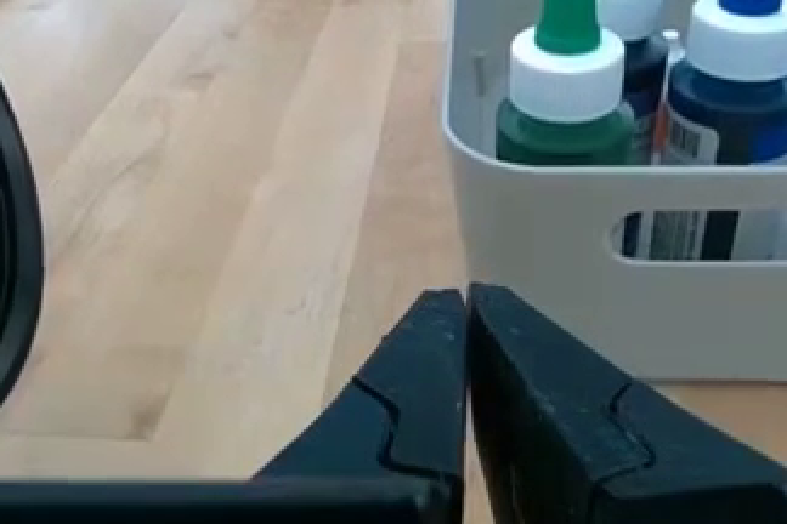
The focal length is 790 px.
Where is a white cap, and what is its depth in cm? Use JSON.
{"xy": [564, 86], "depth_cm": 18.8}
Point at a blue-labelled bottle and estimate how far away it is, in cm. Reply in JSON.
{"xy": [737, 90], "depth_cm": 19.9}
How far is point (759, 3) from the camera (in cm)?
19.3
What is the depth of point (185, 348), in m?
0.255
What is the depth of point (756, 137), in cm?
20.0
